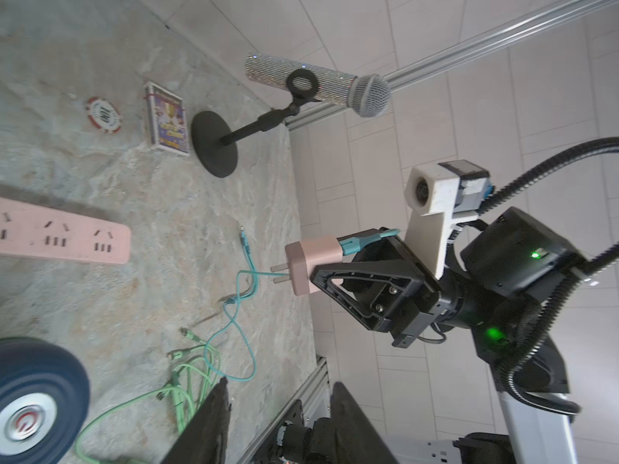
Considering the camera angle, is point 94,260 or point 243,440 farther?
point 243,440

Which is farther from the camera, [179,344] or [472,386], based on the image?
[472,386]

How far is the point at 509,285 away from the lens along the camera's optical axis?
28.1cm

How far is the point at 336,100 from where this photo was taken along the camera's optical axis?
15.23 inches

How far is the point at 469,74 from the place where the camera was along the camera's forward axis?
695 mm

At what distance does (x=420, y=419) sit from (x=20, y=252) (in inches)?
36.06

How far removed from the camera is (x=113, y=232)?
26.5cm

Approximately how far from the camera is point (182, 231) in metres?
0.39

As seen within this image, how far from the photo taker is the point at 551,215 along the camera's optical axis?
25.07 inches

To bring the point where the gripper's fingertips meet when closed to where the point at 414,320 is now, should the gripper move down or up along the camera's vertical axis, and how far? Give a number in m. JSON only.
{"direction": "down", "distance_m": 0.024}

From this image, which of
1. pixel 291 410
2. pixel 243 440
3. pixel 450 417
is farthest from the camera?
pixel 450 417

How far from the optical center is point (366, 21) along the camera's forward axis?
54.1 centimetres

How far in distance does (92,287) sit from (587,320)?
0.92 meters

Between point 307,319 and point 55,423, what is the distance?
2.121 feet

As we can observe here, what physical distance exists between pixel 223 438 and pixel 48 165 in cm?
31.8

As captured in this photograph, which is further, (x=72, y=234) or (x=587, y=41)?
(x=587, y=41)

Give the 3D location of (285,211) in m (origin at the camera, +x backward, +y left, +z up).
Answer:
(-0.721, 0.073, 0.051)

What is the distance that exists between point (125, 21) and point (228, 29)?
0.18 m

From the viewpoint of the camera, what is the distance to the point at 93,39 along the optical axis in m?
0.30

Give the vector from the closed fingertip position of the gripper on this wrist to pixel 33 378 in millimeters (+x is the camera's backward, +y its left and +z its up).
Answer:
(-42, 155, -28)

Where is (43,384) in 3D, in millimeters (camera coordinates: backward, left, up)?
(-137, 164, -88)

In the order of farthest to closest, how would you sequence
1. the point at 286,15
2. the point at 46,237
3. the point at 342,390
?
1. the point at 286,15
2. the point at 46,237
3. the point at 342,390

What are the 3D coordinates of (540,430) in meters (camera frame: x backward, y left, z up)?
(-0.320, -0.263, -0.214)

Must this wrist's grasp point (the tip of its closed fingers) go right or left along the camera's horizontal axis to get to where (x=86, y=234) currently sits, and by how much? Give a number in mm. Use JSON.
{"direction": "left", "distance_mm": 217}

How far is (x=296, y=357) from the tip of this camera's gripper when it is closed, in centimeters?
62.5

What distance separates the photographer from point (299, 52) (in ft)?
1.88

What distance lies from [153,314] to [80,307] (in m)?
0.09
